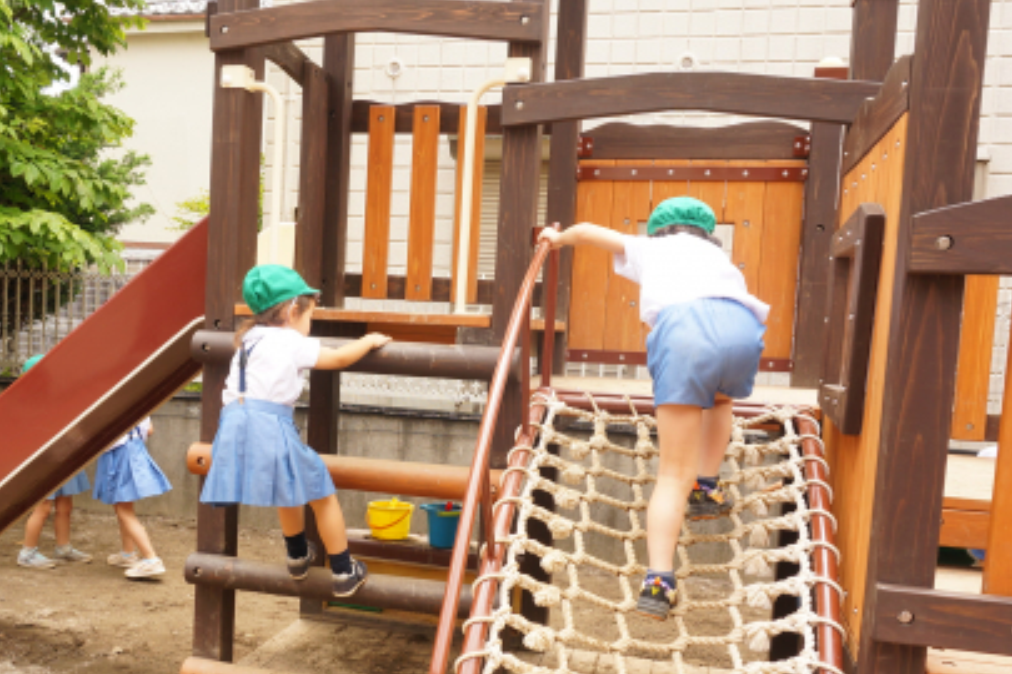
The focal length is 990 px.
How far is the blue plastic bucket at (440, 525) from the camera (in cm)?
530.7
